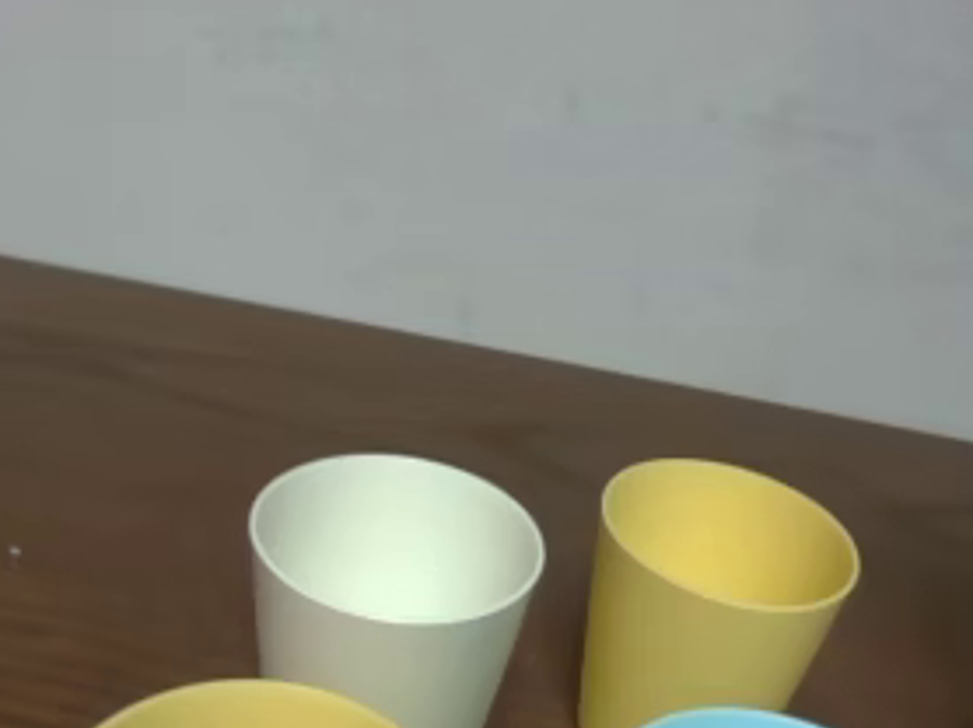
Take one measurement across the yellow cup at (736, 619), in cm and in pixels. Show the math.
Real size ≈ 6.4 cm
Edge pixels: (593, 602), (826, 631)
Apparent size = √((826 - 593)² + (631 - 602)²) = 235 px
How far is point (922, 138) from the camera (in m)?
0.519
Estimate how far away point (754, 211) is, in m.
0.545
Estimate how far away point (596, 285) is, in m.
0.574
